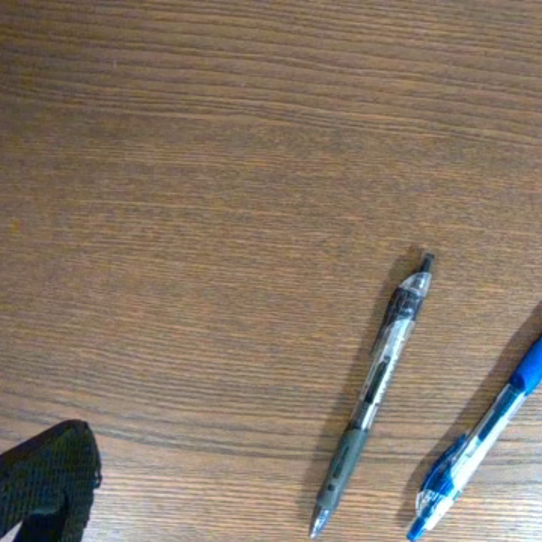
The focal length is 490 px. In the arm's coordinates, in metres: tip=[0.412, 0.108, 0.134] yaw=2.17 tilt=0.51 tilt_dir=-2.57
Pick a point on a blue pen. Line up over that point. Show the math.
Blue pen: pixel (452, 471)
Going straight down, the gripper lands at: (333, 358)
Offset right in the picture ~ 0.056 m
Offset up in the picture ~ -0.053 m
Picture right, in the arm's axes = (cos(yaw), sin(yaw)) = (cos(2.17), sin(2.17)) = (-0.564, 0.826)
Picture up, in the arm's axes = (-sin(yaw), cos(yaw)) = (-0.826, -0.564)
Move = offset right * picture right + offset up * picture up = 0.056 * (-0.564, 0.826) + (-0.053) * (-0.826, -0.564) = (0.012, 0.076) m
New position = tip + move = (0.412, 0.108) + (0.012, 0.076) = (0.424, 0.184) m
Length of the move = sqrt(0.012**2 + 0.076**2) = 0.077 m
Already lined up (within 0.02 m)? 0.077 >= 0.02, so no
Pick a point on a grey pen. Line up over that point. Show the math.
Grey pen: pixel (408, 295)
Going straight down, the gripper lands at: (333, 358)
Offset right in the picture ~ 0.035 m
Offset up in the picture ~ 0.030 m
Picture right, in the arm's axes = (cos(yaw), sin(yaw)) = (cos(2.17), sin(2.17)) = (-0.564, 0.826)
Picture up, in the arm's axes = (-sin(yaw), cos(yaw)) = (-0.826, -0.564)
Move = offset right * picture right + offset up * picture up = 0.035 * (-0.564, 0.826) + 0.030 * (-0.826, -0.564) = (-0.045, 0.012) m
New position = tip + move = (0.412, 0.108) + (-0.045, 0.012) = (0.367, 0.120) m
Length of the move = sqrt((-0.045)**2 + 0.012**2) = 0.047 m
Already lined up (within 0.02 m)? 0.047 >= 0.02, so no
